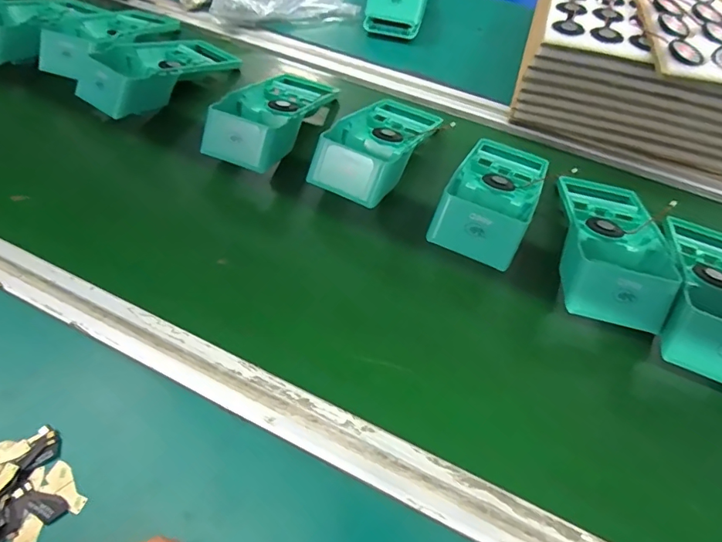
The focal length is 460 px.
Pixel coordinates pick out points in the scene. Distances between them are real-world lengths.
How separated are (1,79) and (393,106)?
1.545ft

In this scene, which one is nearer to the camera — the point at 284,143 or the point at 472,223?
the point at 472,223

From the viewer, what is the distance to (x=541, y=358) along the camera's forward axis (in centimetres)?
40.6

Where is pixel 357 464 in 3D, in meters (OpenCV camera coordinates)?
(-0.002, 0.134, 0.319)

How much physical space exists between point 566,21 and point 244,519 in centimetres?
56.7

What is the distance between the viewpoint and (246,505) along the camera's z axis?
30.4 cm

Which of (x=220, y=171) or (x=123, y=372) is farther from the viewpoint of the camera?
(x=220, y=171)

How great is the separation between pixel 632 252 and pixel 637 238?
16 millimetres

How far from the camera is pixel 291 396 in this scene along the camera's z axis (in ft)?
1.133

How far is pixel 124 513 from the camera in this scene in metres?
0.294

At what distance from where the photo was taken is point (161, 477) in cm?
30.9

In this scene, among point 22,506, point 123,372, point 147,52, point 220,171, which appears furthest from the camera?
point 147,52

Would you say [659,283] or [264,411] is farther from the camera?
[659,283]

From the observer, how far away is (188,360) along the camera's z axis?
0.353 metres

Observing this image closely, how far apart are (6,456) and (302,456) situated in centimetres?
19.6

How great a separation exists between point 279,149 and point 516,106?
0.939 feet

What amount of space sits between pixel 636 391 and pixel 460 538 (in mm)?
194

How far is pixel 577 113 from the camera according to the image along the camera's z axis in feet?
1.758

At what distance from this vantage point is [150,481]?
307 mm

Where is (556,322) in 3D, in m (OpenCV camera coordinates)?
(0.172, 0.045, 0.414)

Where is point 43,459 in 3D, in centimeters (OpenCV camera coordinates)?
(-21.2, 12.6, 30.4)

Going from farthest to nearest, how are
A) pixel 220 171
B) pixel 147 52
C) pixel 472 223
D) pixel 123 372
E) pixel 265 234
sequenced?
pixel 147 52
pixel 220 171
pixel 265 234
pixel 472 223
pixel 123 372

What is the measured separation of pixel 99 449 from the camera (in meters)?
0.315
